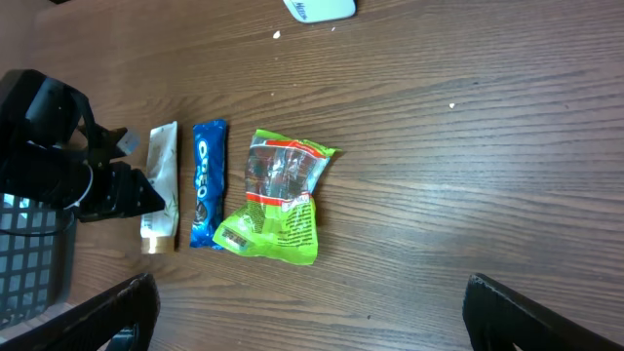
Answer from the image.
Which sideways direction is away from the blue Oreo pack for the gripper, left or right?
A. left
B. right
B.

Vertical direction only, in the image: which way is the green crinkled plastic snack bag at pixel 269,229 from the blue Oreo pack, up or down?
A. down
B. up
A.

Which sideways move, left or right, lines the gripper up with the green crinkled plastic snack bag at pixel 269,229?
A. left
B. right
A.

